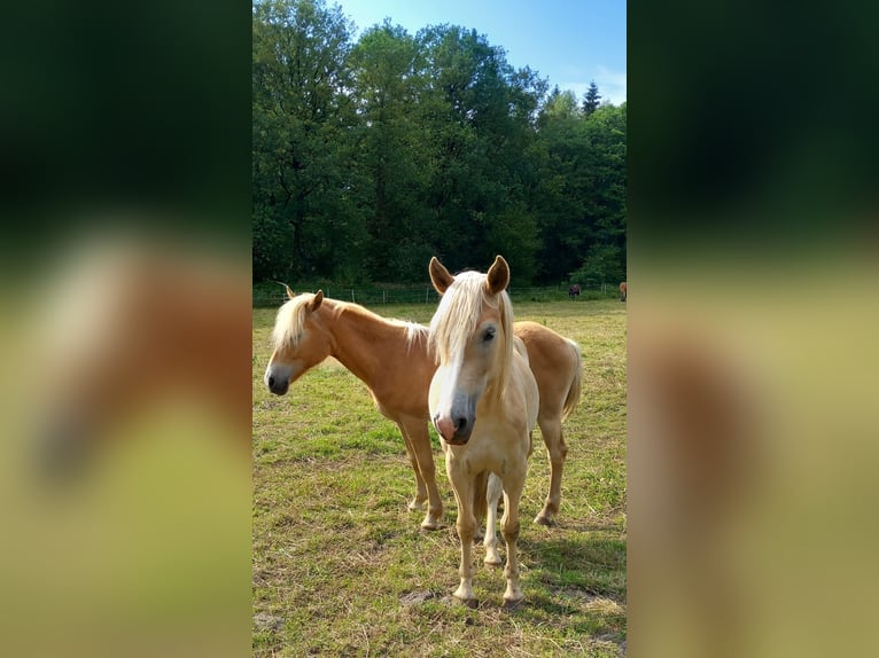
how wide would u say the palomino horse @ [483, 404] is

469 millimeters

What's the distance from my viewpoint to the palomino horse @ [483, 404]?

2697 millimeters

